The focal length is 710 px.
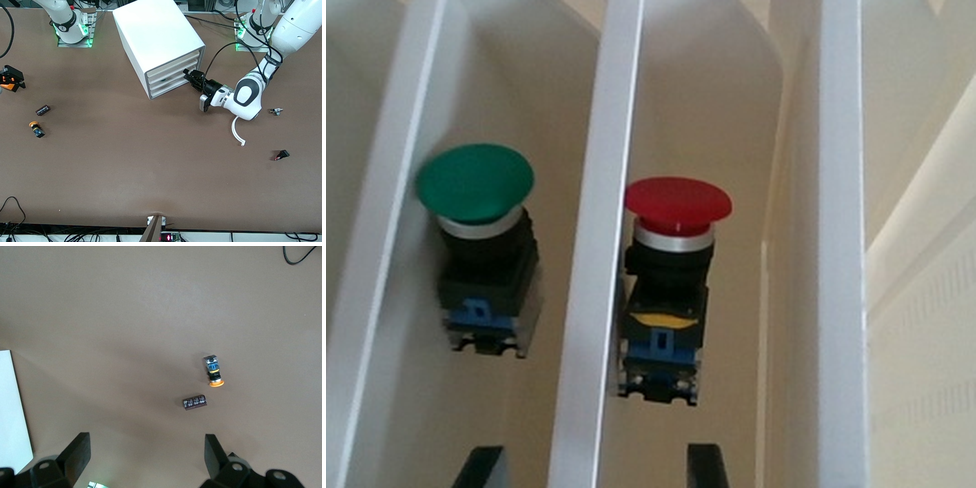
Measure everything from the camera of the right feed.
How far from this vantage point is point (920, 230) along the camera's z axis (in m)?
0.349

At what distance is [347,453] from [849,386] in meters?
0.133

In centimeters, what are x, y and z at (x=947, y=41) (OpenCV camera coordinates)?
(11.1, -7.6, 26.0)

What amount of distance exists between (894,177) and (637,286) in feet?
0.582

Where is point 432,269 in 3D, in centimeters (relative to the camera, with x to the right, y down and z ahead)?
(-7.6, 0.9, 24.4)

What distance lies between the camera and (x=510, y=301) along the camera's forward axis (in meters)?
0.252

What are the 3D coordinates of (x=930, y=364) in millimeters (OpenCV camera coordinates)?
(128, 55, 326)

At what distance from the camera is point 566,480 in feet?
0.593

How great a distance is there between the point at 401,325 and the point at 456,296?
1.17 inches

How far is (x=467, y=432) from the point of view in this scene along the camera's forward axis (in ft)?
0.943

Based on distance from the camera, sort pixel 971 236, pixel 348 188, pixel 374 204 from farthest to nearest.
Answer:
pixel 348 188 → pixel 971 236 → pixel 374 204

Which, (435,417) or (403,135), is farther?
(435,417)

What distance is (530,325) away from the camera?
0.912 feet

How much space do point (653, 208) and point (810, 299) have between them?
65mm

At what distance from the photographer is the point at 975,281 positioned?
27.6cm

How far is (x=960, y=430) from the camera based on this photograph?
0.933 ft

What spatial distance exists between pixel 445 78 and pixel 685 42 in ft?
0.293

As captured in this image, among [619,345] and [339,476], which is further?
[619,345]

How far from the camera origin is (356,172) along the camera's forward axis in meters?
0.310

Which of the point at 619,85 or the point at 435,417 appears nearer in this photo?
the point at 619,85

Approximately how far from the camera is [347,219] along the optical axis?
30.6 centimetres

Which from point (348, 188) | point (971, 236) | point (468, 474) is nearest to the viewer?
point (468, 474)

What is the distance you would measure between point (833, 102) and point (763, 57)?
8.1 cm
